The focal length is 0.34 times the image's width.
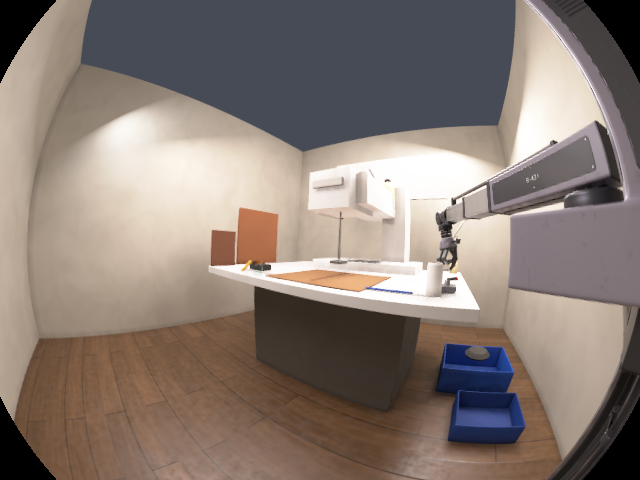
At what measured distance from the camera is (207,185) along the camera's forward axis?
218.7 centimetres

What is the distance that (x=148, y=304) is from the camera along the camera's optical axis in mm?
1602

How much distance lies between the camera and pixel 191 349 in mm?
1448

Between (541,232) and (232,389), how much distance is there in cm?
154.9

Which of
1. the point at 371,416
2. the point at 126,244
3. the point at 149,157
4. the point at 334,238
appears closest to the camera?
the point at 371,416

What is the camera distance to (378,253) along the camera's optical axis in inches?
110.74

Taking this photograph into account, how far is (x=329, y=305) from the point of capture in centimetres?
115.8

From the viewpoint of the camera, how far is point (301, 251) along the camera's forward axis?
3.538 m

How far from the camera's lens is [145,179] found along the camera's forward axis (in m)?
1.561

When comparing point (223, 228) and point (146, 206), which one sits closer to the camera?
point (146, 206)

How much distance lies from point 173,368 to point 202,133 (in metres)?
2.393

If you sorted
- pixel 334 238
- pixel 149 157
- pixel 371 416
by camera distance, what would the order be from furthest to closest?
pixel 334 238, pixel 149 157, pixel 371 416

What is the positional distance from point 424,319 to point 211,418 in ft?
8.293

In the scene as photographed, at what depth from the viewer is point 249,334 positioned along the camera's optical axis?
1975 millimetres

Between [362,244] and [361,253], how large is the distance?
12.6cm

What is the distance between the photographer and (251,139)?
2.667m

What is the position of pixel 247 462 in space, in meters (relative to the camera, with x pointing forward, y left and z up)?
(0.523, 0.310, -0.952)

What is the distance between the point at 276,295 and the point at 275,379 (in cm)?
61.2

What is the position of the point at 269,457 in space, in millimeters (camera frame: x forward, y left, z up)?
(577, 222, -957)

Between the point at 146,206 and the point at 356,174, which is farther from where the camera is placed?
the point at 146,206

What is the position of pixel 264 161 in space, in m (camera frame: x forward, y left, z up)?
(2.903, 0.805, 1.138)

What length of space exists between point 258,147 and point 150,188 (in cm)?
163.0

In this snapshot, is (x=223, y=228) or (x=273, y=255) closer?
(x=273, y=255)
